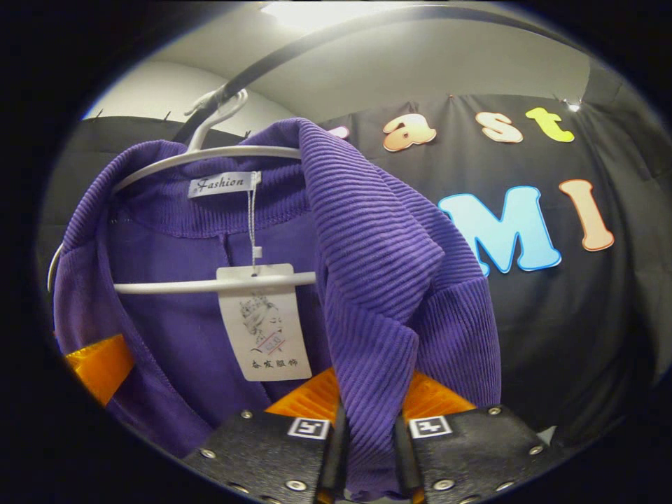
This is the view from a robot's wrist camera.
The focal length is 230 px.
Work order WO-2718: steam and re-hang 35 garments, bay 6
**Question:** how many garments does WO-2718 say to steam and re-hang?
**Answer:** WO-2718 calls for 35 garments.

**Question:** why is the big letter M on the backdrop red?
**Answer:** It isn't red, the big M is light blue.

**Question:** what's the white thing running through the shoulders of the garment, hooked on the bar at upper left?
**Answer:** a clothes hanger

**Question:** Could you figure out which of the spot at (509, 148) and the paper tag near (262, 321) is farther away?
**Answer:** The more distant is the spot at (509, 148).

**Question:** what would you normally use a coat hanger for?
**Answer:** It's for hanging up clothes so they keep their shape and don't crease.

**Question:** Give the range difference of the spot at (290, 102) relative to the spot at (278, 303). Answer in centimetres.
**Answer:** My estimate is 177.5 centimetres.

